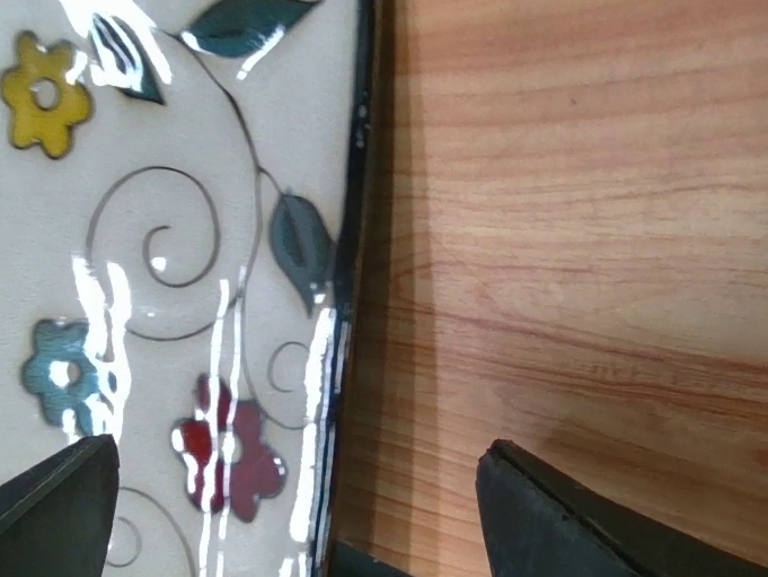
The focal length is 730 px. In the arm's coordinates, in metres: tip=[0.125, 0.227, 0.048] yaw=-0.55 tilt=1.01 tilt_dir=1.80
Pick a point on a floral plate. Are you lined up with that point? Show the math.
Floral plate: pixel (72, 137)
Going straight down, the gripper lands at: (420, 420)
Offset right in the picture ≈ -0.093 m
Offset up in the picture ≈ 0.070 m
Picture right, in the arm's axes = (cos(yaw), sin(yaw)) = (cos(-0.55), sin(-0.55)) = (0.853, -0.523)
Picture up, in the arm's axes = (-sin(yaw), cos(yaw)) = (0.523, 0.853)
Move = offset right × picture right + offset up × picture up = -0.093 × (0.853, -0.523) + 0.070 × (0.523, 0.853) = (-0.043, 0.108) m
New position = tip + move = (0.125, 0.227) + (-0.043, 0.108) = (0.082, 0.335) m
Length of the move = √((-0.043)² + 0.108²) = 0.116 m
Lined up (within 0.02 m)? 0.116 ≥ 0.02, so no
